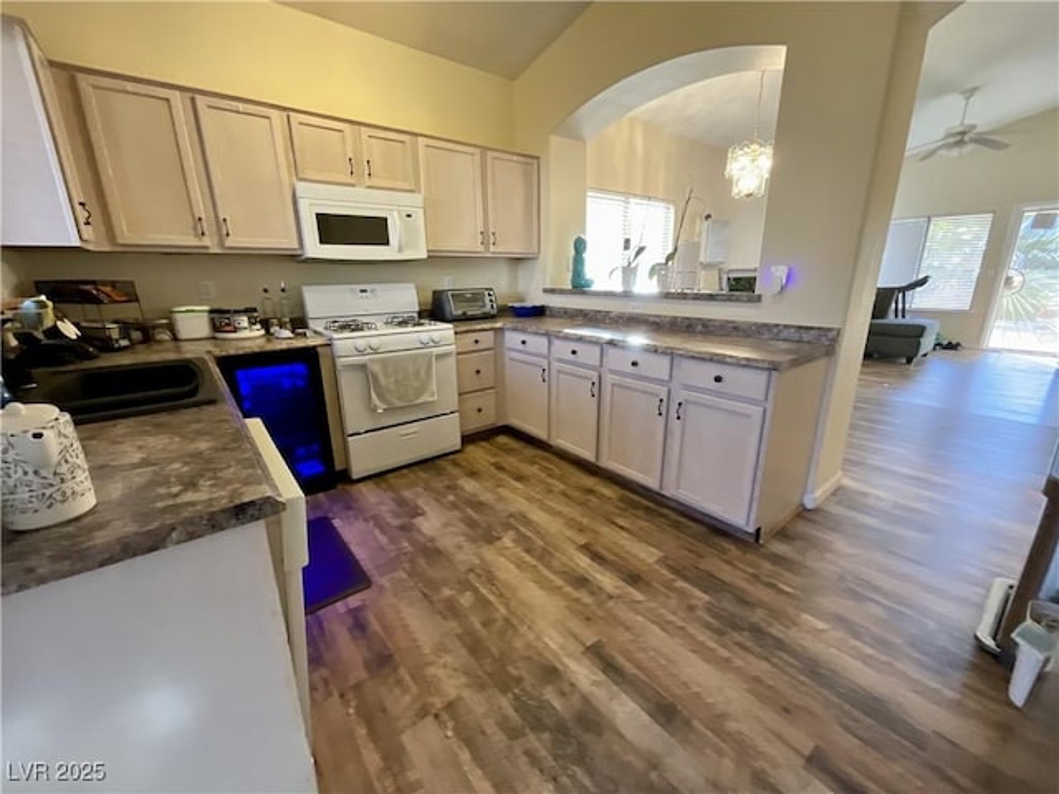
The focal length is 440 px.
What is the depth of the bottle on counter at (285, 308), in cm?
293.2
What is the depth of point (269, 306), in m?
2.884
